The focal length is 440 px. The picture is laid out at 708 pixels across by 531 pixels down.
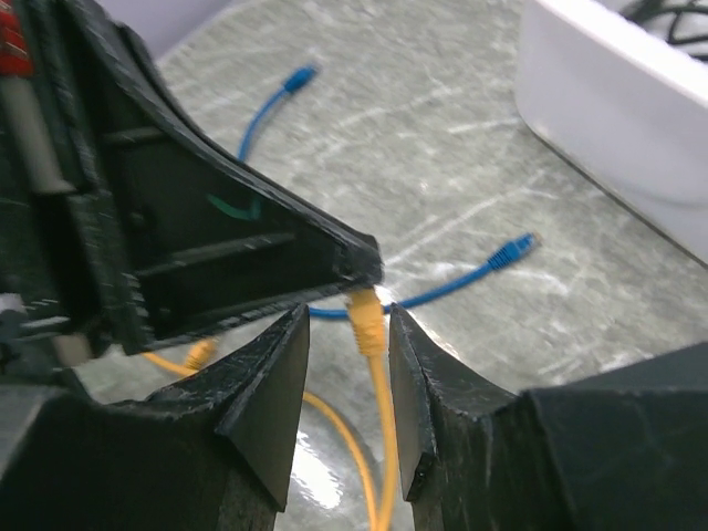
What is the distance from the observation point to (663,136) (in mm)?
240

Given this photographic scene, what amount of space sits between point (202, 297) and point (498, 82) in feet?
1.158

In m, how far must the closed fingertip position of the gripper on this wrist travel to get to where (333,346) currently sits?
0.181

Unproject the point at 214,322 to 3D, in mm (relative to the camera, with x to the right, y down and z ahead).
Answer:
(-47, 19, 139)

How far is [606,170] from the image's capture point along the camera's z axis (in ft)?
1.006

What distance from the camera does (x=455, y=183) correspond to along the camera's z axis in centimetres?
36.1

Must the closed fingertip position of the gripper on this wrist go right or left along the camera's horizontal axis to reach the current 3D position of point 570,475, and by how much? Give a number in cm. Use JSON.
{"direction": "right", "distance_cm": 2.0}

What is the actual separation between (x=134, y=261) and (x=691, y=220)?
0.313 m

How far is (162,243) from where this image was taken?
0.444ft

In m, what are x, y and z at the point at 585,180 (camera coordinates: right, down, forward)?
(0.177, -0.065, 0.343)

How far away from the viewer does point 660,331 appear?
0.957ft

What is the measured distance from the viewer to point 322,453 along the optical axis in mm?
297

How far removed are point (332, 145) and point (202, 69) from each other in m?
0.188

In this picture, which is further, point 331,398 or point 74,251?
point 331,398

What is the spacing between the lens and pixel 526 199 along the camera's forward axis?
0.344m

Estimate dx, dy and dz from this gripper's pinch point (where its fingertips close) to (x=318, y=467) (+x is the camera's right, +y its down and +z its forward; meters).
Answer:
(-0.025, 0.120, 0.144)

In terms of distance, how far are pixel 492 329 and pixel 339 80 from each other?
0.915 feet

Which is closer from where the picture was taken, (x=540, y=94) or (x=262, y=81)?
(x=540, y=94)

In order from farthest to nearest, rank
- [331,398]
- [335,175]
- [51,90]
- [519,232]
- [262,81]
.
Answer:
1. [262,81]
2. [335,175]
3. [519,232]
4. [331,398]
5. [51,90]

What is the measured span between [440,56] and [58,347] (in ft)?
1.330

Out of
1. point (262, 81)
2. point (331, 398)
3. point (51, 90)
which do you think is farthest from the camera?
point (262, 81)

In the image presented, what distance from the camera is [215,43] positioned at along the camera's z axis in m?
0.475

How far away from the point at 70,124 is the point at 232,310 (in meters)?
0.069

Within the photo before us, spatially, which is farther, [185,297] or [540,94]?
[540,94]

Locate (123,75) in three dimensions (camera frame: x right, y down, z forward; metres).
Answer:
(-0.064, -0.050, 0.115)

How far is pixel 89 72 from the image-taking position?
0.116 m

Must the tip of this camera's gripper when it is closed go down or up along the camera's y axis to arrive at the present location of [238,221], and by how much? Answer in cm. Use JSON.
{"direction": "up", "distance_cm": 3.2}
